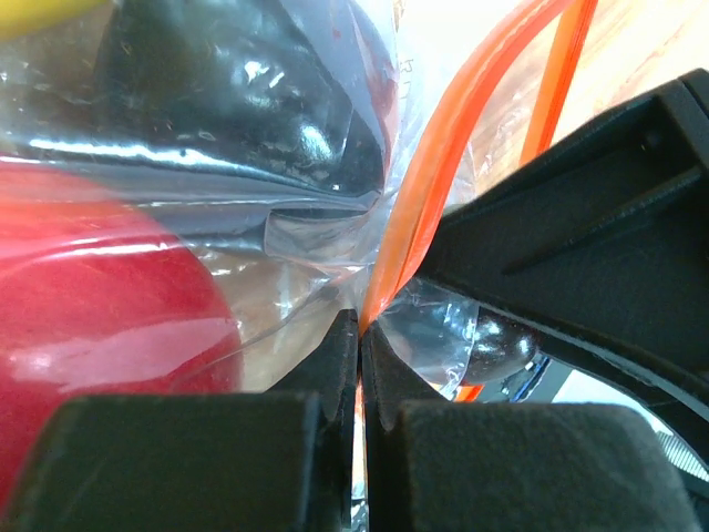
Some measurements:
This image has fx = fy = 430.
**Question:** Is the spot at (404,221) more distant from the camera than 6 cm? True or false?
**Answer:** True.

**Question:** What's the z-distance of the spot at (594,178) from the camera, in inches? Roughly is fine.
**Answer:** 4 in.

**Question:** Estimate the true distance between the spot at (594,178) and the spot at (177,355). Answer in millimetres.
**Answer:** 133 mm.

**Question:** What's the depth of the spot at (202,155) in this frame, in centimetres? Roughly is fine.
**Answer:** 13 cm.

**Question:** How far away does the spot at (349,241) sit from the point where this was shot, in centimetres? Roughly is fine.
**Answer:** 16 cm.

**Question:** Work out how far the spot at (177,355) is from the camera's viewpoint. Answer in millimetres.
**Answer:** 137 mm.

